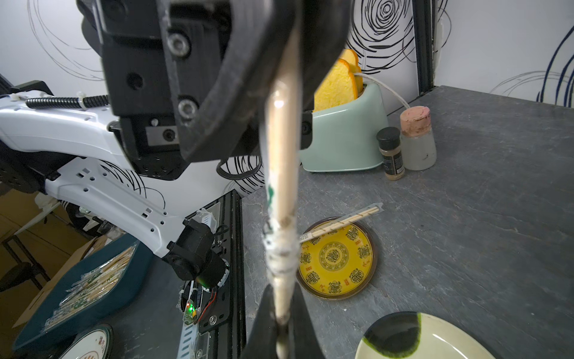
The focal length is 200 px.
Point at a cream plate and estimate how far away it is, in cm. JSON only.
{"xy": [407, 334], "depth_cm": 24.7}
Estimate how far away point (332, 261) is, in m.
0.365
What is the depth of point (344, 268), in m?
0.348
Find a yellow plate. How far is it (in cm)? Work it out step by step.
Pixel: (337, 261)
Opposite edges: (325, 234), (349, 296)
Apparent span = √((349 − 325)² + (296 − 234)²) = 66 px
True span ≈ 11.7 cm
Depth = focal length × true span ÷ apparent span = 200 × 11.7 ÷ 66 = 35.5 cm
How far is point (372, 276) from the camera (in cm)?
30.8
